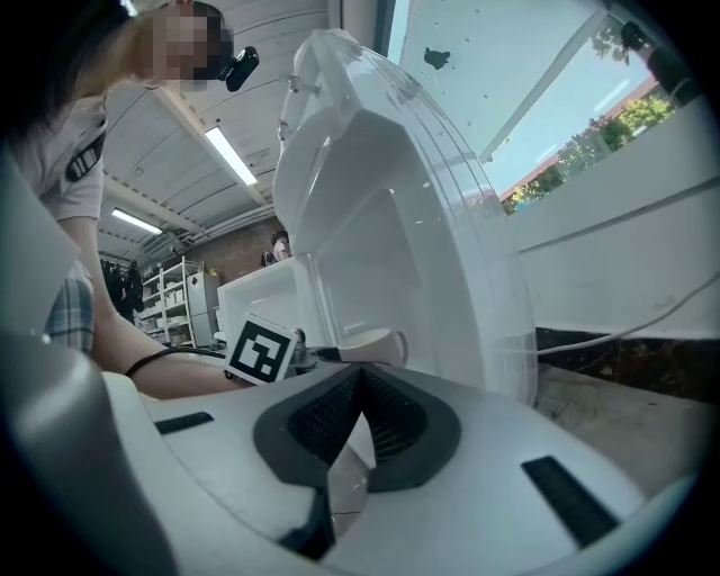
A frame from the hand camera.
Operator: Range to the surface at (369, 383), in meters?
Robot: 0.093 m, roughly.
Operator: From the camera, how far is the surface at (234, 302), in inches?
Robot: That's 15.3 in.
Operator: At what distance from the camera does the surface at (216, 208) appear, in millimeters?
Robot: Roughly 2948 mm from the viewpoint.
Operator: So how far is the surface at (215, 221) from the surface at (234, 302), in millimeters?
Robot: Close to 4686 mm.
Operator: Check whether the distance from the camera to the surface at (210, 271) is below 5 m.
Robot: yes
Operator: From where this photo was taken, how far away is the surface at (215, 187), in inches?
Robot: 94.4 in from the camera.
